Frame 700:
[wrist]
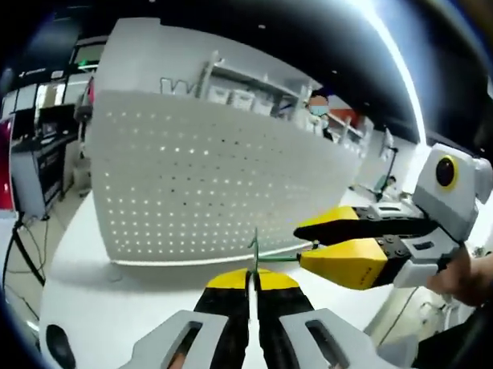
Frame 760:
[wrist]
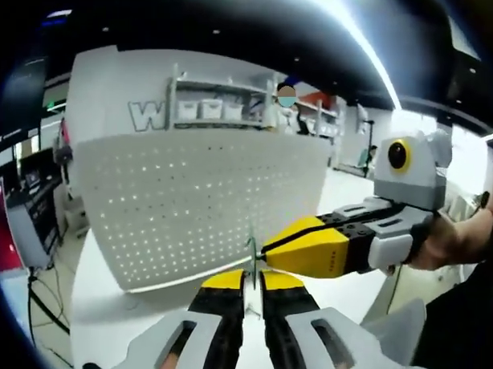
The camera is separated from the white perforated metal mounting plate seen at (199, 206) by 0.352 m.
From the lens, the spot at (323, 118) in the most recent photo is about 3.731 m away.
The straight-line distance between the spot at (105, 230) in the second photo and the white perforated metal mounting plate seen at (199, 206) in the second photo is 0.215 m.
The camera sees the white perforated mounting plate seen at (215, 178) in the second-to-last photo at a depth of 0.320 m.
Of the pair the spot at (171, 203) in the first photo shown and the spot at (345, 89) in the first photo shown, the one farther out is the spot at (345, 89) in the first photo shown.
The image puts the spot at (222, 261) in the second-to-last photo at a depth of 0.424 m.
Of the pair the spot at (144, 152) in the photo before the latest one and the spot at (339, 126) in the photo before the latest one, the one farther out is the spot at (339, 126) in the photo before the latest one.
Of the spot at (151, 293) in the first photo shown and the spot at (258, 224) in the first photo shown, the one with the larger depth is the spot at (258, 224) in the first photo shown.
